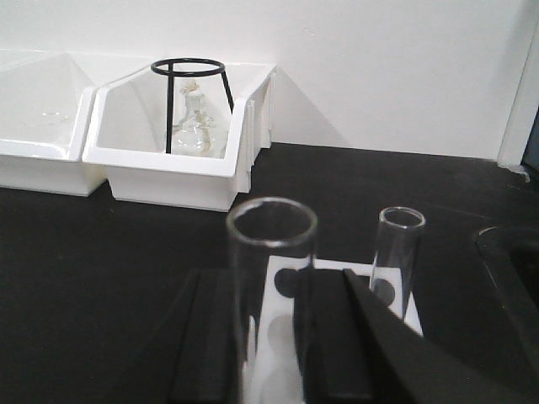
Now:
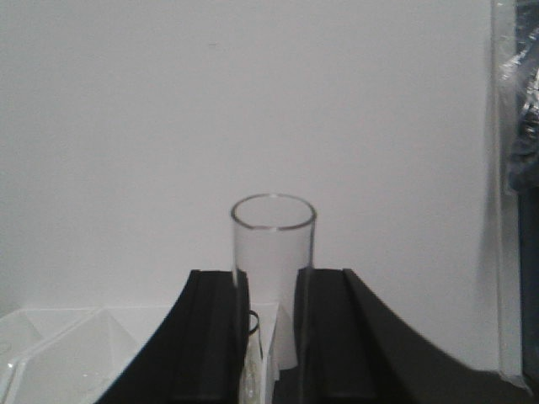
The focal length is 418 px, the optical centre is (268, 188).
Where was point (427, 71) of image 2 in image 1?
out of view
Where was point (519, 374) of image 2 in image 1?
[518, 163]
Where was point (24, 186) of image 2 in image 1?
out of view
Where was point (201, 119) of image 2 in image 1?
out of view
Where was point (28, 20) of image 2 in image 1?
out of view
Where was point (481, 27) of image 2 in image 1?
out of view
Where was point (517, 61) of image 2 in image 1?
out of view
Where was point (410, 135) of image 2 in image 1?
out of view
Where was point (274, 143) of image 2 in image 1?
out of view
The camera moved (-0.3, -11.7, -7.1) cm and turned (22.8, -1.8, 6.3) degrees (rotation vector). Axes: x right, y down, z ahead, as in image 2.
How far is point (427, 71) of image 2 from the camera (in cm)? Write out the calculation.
Same point in image 1: out of view, so can't triangulate
Depth by eye ≈ 59.9 cm
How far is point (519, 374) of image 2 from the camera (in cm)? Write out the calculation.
Same point in image 1: (518, 163)
Lens distortion: small
With the camera's turn undone = (518, 163) rotated by (-22.8, 1.8, -6.3) degrees = (553, 305)
Shift in y = 305 - 374 = -69 px
Pixels from centre = 305 - 188 = 117 px
Depth = (focal length * move down - pixels from centre * move ahead) / shift = (418 * (-11.7) - 117 * (-7.1)) / (-69) = (-4890.6 - (-830.7)) / (-69) = -4059.9 / (-69) = 58.8 cm
